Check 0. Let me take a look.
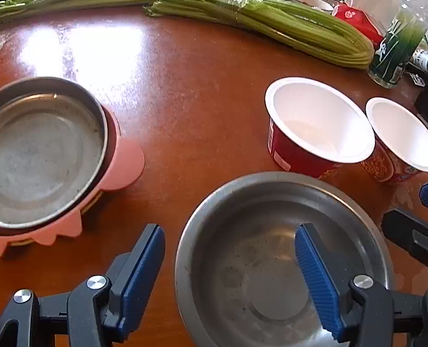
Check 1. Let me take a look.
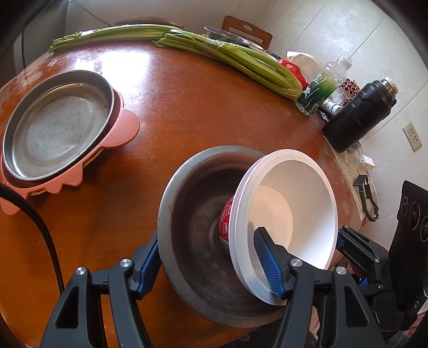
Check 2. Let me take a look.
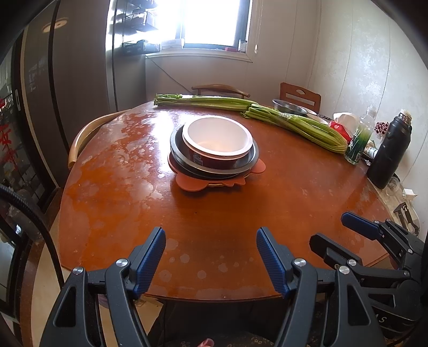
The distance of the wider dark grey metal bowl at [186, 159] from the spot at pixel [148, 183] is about 8.8cm.
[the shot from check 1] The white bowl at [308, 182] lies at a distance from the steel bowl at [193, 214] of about 10.1cm.
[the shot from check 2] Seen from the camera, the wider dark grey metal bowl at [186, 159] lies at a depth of 22.7cm.
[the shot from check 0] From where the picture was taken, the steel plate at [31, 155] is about 18.4cm away.
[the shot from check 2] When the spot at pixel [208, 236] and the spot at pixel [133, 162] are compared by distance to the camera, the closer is the spot at pixel [208, 236].
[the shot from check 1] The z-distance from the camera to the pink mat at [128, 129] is 12.1cm.
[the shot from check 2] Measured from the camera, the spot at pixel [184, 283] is 15.9cm away.
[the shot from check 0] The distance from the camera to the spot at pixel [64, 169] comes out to 18.7cm.
